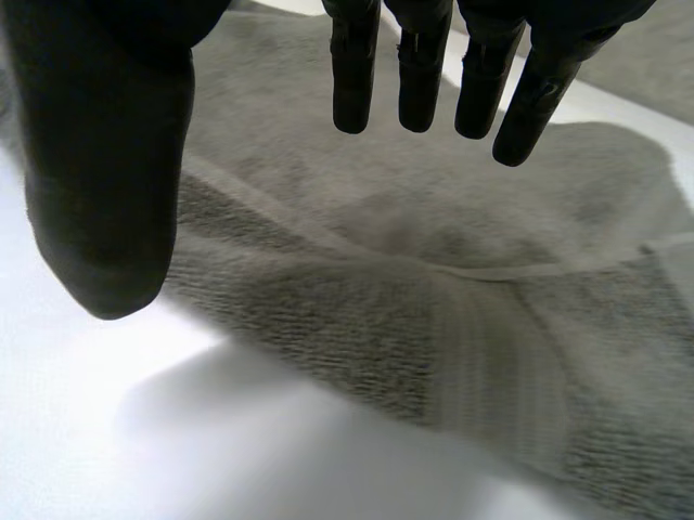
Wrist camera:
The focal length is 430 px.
In this picture, how far from the camera is the surface at (x=156, y=405), in centimetres? Number only. 23.0
Estimate the distance that separates the surface at (x=193, y=456) and the surface at (x=629, y=60). Answer in centimetres. Number only. 70.1
How far is the surface at (x=27, y=350) from where the picture was taken, in centimetres? Number only. 24.0
What is the distance between the camera and the surface at (x=611, y=44), in centimetres? Number only. 59.0
Let me know the depth of the surface at (x=666, y=91). Answer in centimetres. Number only. 56.2
Distance of the surface at (x=629, y=60) from the lens, in centimetres? Number only. 58.1
At what distance from the camera does the surface at (x=193, y=456) appear, in centimetres? Number only. 21.9
How much distance separates the camera from the surface at (x=64, y=413), in centimetres? Number only. 22.3
